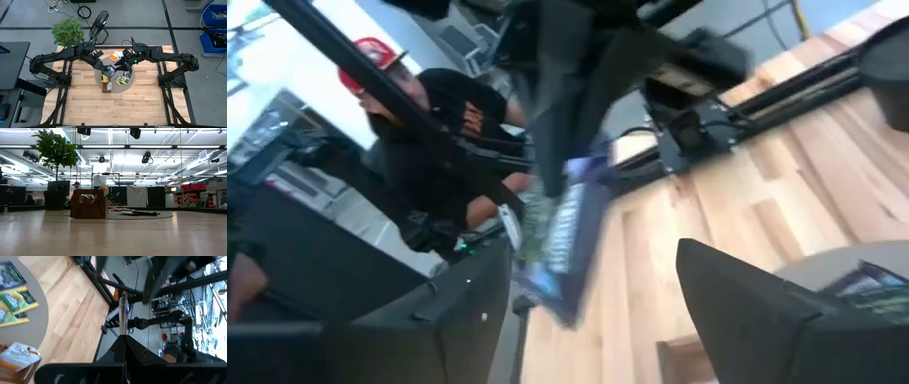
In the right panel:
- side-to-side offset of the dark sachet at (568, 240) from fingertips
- left 10 mm
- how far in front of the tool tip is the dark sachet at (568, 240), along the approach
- 30 mm
